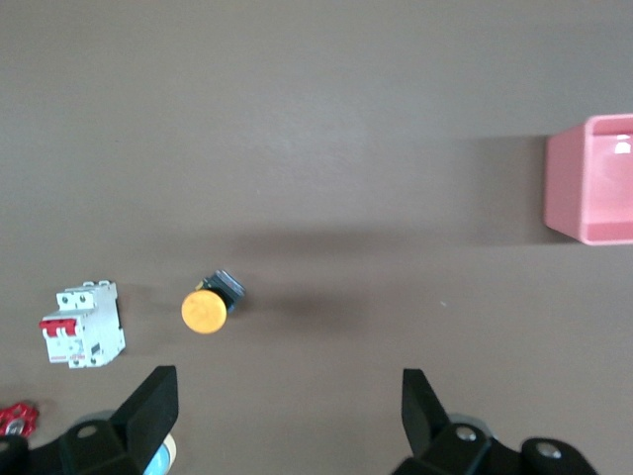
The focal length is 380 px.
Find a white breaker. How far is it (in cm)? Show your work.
Position in the image: (82, 333)
Edges: (75, 288), (87, 366)
Apparent size = √((87 - 75)² + (366 - 288)²) = 79 px
True size ≈ 7.8 cm
Depth = focal length × true size / apparent size = 380 × 7.8 / 79 = 37.5 cm
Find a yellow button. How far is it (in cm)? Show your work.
Position in the image: (203, 306)
Edges: (181, 311), (226, 311)
Apparent size = 226 - 181 = 45 px
True size ≈ 3.9 cm
Depth = focal length × true size / apparent size = 380 × 3.9 / 45 = 32.9 cm
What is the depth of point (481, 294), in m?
0.409
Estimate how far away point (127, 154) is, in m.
0.391
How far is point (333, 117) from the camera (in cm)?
38.4
